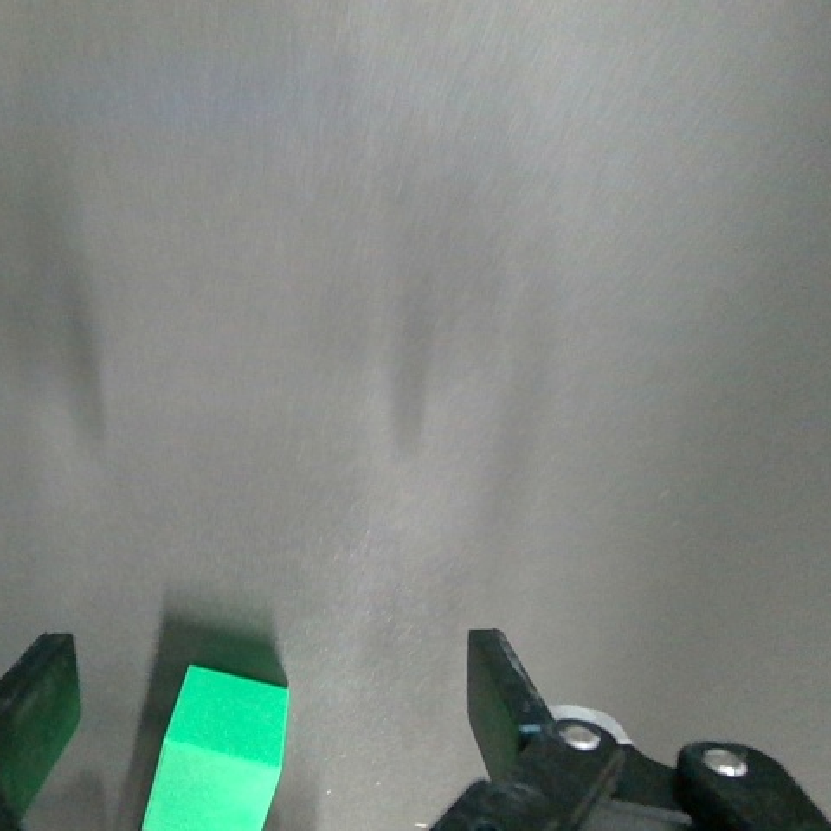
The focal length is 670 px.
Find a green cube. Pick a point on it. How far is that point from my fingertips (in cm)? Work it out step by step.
Where the fingertips would meet: at (274, 676), depth ≈ 16.4 cm
Green cube: at (217, 757), depth ≈ 18.7 cm
Ahead = object depth − fingertip depth = 18.7 − 16.4 = 2.3 cm
Right of the fingertips ≈ -1.8 cm
Down from the fingertips ≈ 3.2 cm
Distance = √(ahead² + right² + down²) = √(2.3² + (-1.8)² + 3.2²) = 4.3 cm
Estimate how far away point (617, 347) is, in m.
0.19
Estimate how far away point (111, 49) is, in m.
0.17
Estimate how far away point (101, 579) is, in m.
0.22
